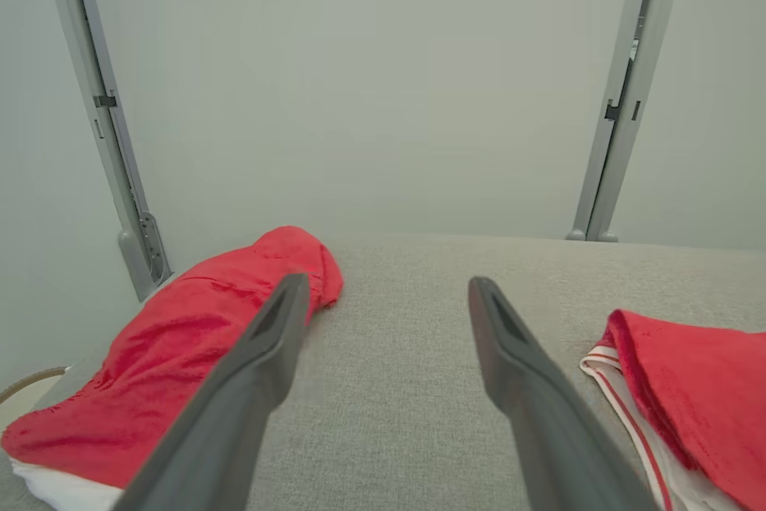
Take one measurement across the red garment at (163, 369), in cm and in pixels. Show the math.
True span ≈ 25.3 cm
Opposite edges: (52, 467), (314, 238)
Span in the image = sqrt((314 - 52)^2 + (467 - 238)^2) = 348 px
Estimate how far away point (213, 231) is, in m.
0.937
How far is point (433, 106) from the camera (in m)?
0.768
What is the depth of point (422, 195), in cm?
85.1
